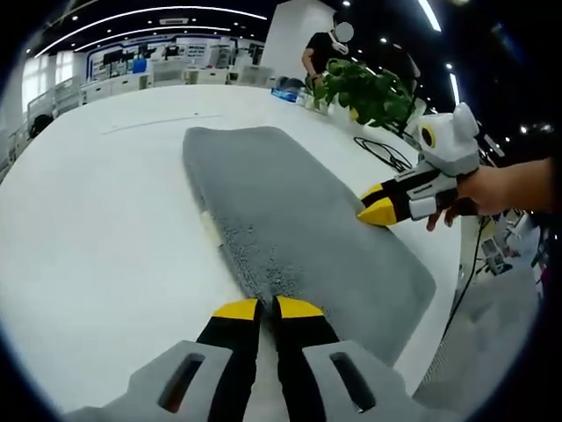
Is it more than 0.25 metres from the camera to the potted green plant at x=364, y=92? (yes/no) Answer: Yes
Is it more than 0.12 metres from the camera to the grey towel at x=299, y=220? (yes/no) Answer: Yes
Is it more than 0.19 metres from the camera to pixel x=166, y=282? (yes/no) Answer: No
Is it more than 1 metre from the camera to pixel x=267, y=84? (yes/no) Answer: Yes
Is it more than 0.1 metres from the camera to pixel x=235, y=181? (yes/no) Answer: Yes
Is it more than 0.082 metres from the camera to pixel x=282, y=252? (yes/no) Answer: Yes
